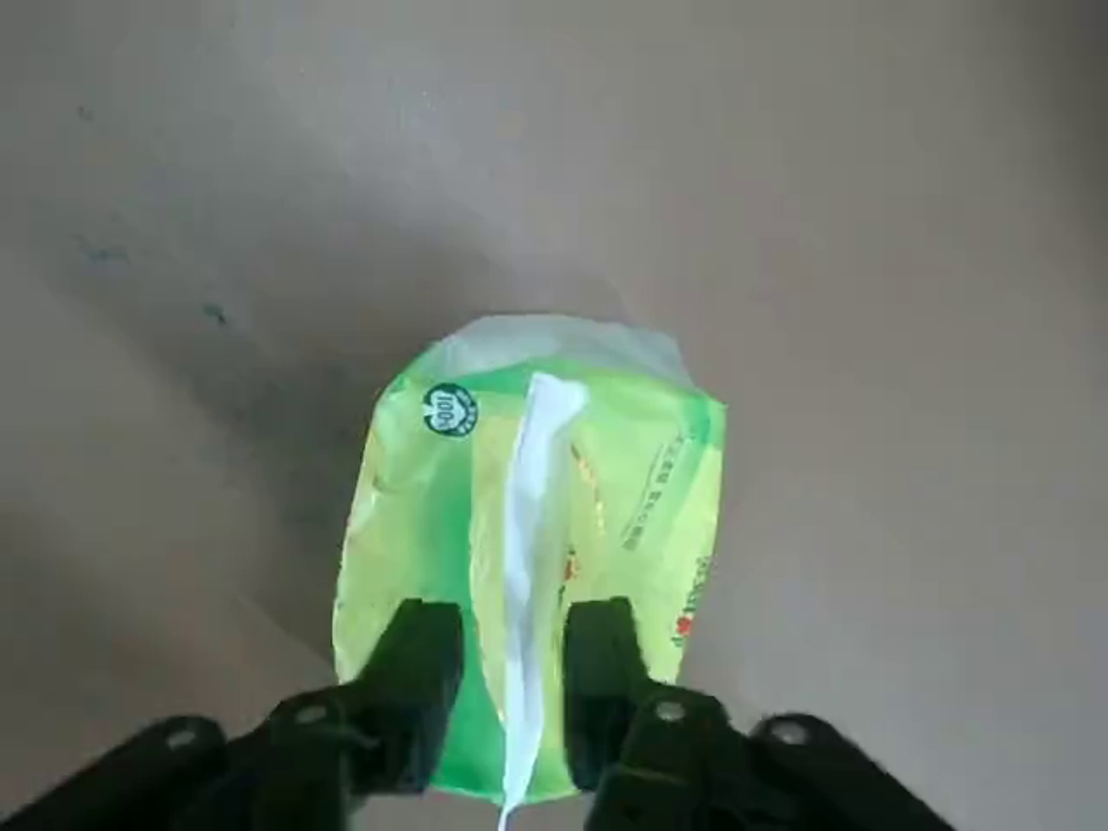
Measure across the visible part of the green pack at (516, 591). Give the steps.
Real size: about 14.3 cm
Opposite edges: (469, 793), (581, 321)
Apparent size = sqrt((581 - 469)^2 + (793 - 321)^2) = 485 px
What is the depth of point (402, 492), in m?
0.189
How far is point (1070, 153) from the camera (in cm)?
24.7
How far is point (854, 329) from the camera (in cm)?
24.6
